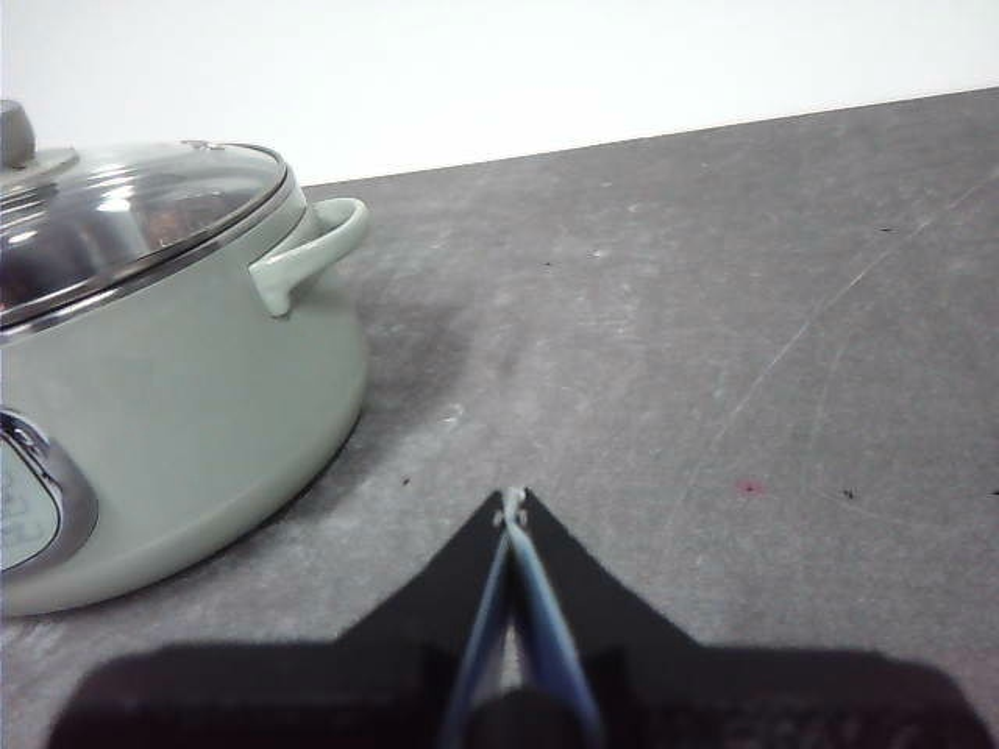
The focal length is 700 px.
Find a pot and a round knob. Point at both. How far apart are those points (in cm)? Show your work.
Pot: at (184, 370), depth: about 27.1 cm
Round knob: at (16, 136), depth: about 29.7 cm
Gap across the image: about 13.0 cm
Depth gap = 29.7 - 27.1 = 2.6 cm
Total distance = sqrt(gap across the image^2 + depth gap^2) = sqrt(13.0^2 + 2.6^2) = 13.3 cm
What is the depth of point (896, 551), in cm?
25.4
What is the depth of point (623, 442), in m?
0.335
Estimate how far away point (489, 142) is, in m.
0.782
